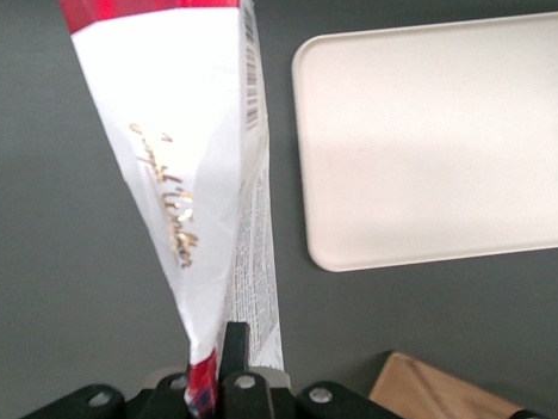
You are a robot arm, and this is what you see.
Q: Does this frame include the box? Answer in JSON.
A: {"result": true}
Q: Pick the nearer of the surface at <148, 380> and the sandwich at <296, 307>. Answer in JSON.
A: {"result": null}
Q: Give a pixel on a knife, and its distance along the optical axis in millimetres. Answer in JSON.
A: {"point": null, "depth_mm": null}
